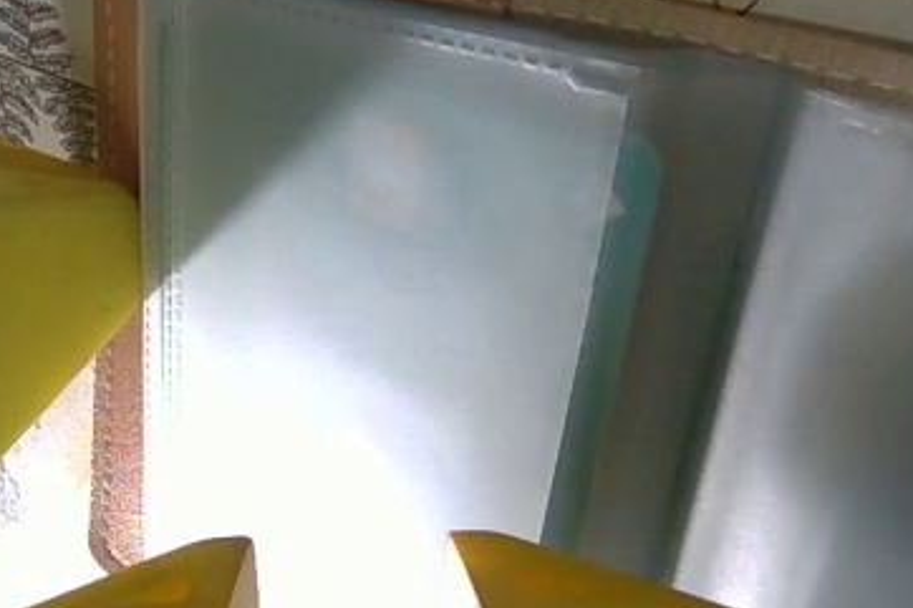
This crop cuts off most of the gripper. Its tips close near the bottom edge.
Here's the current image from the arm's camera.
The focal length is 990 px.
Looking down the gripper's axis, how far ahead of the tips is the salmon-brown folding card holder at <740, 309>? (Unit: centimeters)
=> 0.8 centimetres.
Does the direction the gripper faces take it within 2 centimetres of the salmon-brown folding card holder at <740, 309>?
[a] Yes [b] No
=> b
